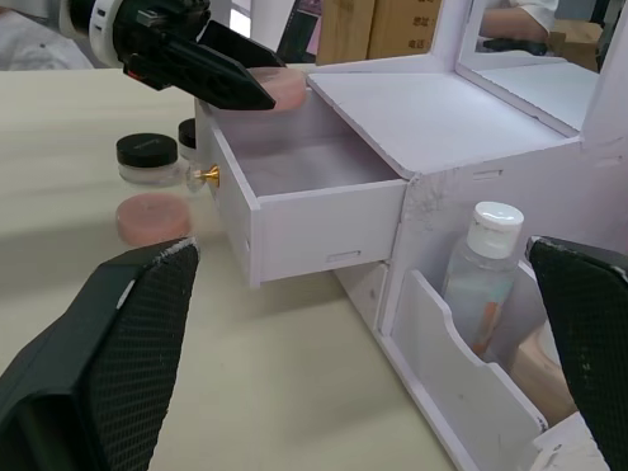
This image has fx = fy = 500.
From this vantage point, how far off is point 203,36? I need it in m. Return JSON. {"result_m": 0.325}
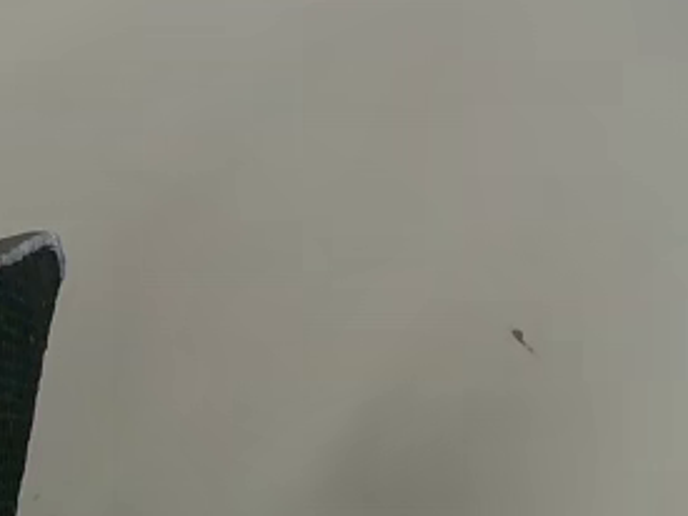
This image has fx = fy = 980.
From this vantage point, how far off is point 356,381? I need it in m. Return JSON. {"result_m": 0.176}
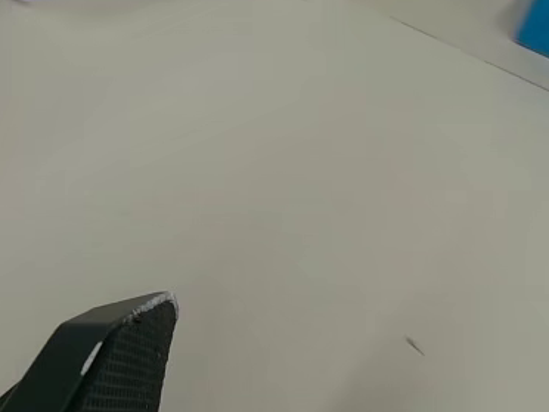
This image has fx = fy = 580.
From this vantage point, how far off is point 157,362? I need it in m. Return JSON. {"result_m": 0.091}
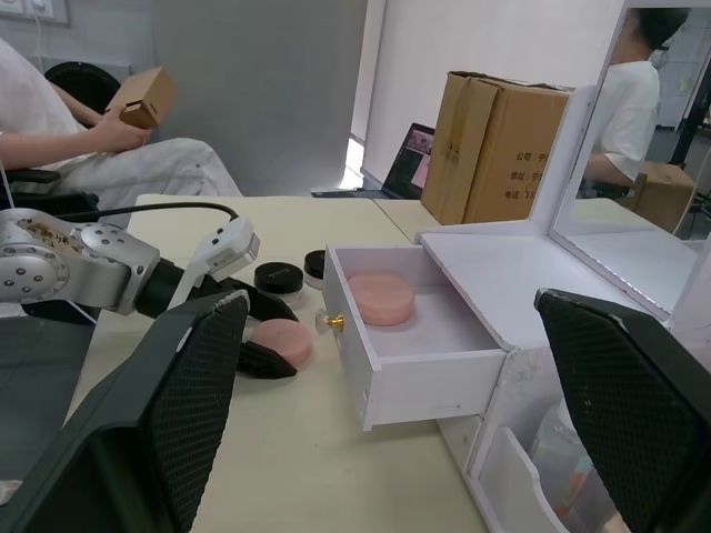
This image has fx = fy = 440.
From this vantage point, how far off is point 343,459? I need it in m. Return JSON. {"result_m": 0.303}
